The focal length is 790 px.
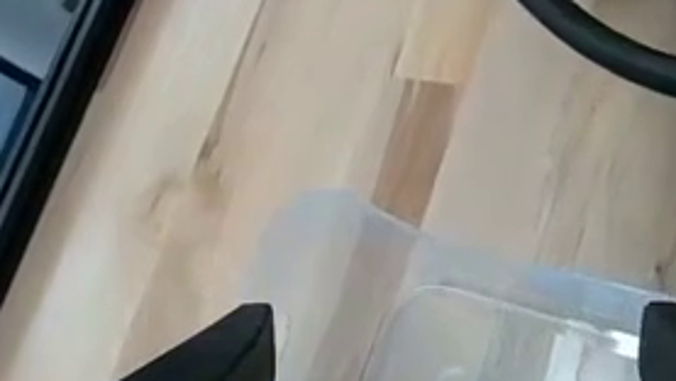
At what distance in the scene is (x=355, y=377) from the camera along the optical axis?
31.2 centimetres

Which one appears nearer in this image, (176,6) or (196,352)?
(196,352)

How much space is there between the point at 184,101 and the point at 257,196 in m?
0.081

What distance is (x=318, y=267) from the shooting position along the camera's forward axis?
1.112ft

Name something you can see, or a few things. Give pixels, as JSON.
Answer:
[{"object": "clear tray", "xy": [574, 308]}]

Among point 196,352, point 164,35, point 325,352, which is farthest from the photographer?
point 164,35

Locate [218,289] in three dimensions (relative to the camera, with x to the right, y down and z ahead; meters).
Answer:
(-0.054, 0.045, 0.363)

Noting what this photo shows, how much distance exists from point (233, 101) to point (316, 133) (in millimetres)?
57

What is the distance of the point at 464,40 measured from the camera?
344 mm

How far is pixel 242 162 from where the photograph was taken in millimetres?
382

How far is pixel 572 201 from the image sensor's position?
0.962ft

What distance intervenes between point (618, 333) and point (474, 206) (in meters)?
0.075

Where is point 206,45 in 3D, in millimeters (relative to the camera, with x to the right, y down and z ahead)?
(-69, -77, 425)

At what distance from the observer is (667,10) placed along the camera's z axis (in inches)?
11.85

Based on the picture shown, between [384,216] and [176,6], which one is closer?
[384,216]

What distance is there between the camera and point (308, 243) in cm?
34.7

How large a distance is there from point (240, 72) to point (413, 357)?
0.179 meters

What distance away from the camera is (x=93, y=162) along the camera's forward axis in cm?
43.5
